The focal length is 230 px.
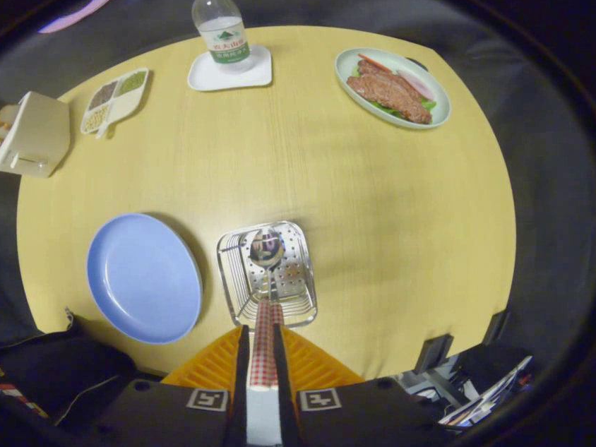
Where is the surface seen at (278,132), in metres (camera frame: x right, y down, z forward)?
(-0.023, -0.144, 0.295)

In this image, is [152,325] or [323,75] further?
[323,75]

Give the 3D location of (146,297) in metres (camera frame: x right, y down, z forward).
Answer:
(-0.217, 0.122, 0.267)

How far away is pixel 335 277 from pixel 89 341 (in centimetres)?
44.9

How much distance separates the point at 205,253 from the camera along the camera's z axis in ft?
0.92

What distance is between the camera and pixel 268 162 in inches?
11.53

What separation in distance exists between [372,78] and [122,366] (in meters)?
0.68

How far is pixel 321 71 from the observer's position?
30.4 centimetres

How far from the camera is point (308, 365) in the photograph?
0.09m

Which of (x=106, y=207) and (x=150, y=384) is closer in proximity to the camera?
(x=150, y=384)

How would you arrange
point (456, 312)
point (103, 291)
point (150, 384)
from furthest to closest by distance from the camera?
point (456, 312)
point (103, 291)
point (150, 384)

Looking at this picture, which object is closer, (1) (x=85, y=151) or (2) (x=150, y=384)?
(2) (x=150, y=384)

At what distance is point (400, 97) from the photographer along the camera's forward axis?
272mm

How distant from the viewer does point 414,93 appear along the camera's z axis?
277 mm

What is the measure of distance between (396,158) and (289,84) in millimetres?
205

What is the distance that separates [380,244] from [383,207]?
0.179 feet

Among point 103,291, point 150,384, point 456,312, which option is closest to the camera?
point 150,384

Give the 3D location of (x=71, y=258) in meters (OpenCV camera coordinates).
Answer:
(-0.409, 0.066, 0.265)

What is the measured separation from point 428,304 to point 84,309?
0.58 m

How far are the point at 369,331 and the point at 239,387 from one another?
0.851 ft

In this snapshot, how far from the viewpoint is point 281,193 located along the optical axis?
29.0 centimetres

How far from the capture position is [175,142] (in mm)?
290

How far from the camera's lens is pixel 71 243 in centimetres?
26.8
